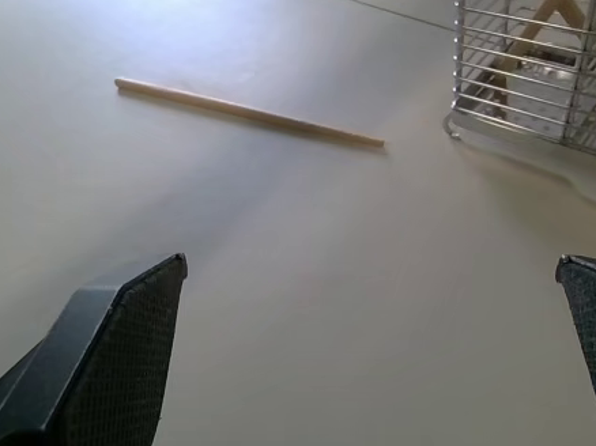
[INFO] the spot at pixel (187, 144) distance to camera: 0.364 m.
[INFO] the spot at pixel (509, 123) depth: 0.318 m.
[INFO] the spot at pixel (106, 30) range from camera: 0.503 m.
[INFO] the spot at pixel (475, 207) depth estimate: 0.282 m.
[INFO] depth at the spot at pixel (82, 124): 0.404 m.
[INFO] the spot at pixel (165, 238) camera distance: 0.306 m.
